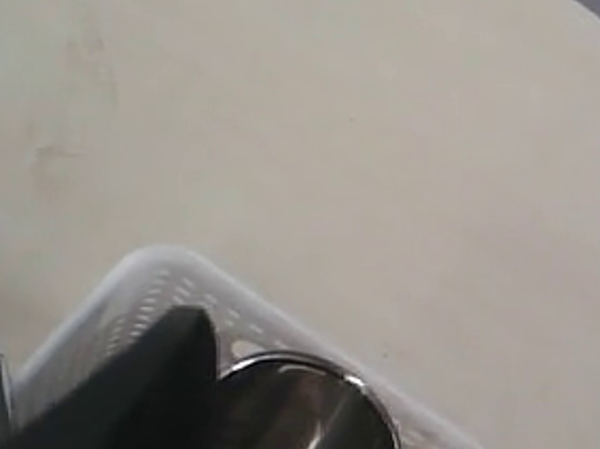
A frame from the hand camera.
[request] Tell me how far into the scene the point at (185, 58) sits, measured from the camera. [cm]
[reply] Around 49.4 cm
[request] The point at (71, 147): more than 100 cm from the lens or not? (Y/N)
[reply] N
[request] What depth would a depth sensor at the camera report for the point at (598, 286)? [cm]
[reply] Around 51.6 cm
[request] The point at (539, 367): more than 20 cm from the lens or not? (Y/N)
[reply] Y
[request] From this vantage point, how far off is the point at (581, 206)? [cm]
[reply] Around 53.2 cm
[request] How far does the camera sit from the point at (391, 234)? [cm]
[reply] Around 49.1 cm
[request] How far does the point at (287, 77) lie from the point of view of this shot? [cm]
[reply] Around 50.7 cm
